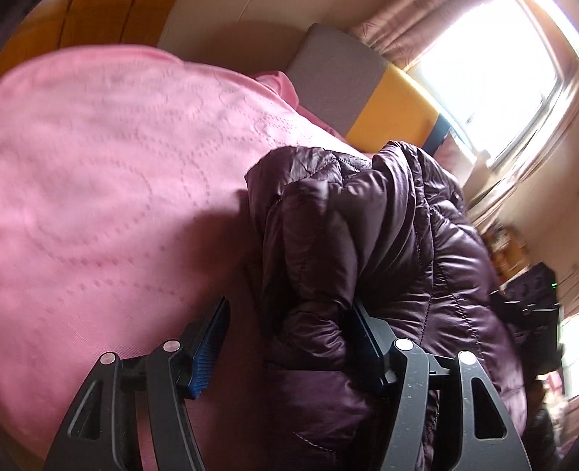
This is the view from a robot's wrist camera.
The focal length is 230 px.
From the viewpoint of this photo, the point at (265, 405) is 0.098 m away.
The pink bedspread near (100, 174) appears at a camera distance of 0.126 m.
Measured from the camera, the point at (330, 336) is 0.093 m away.
